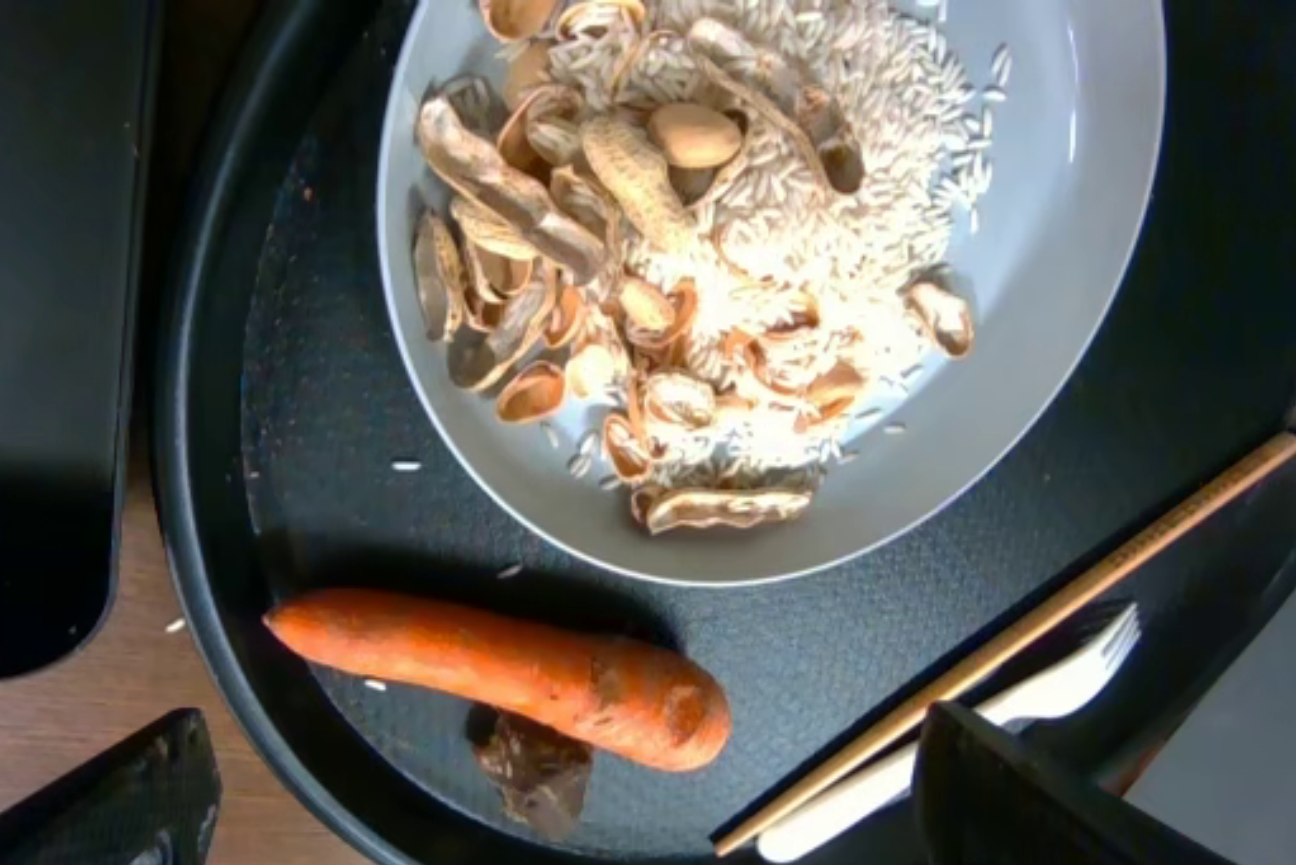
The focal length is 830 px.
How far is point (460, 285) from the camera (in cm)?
17.7
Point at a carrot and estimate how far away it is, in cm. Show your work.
Location: (612, 688)
Edge pixels: (302, 597), (728, 730)
Size in the image = sqrt((728 - 302)^2 + (730 - 597)^2) = 446 px
Actual size ≈ 12.2 cm
Distance from the camera = focal length * actual size / size in the image = 830 * 12.2 / 446 = 22.7 cm
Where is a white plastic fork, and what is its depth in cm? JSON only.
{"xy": [1069, 683], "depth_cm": 29.0}
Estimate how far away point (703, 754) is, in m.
0.23
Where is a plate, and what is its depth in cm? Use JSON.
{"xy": [1041, 265], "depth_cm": 21.5}
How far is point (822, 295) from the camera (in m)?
0.19
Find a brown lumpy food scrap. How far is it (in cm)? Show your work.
Location: (533, 759)
Edge pixels: (476, 747), (581, 799)
Size in the image = sqrt((581 - 476)^2 + (799 - 747)^2) = 117 px
Actual size ≈ 3.4 cm
Distance from the camera = focal length * actual size / size in the image = 830 * 3.4 / 117 = 24.1 cm
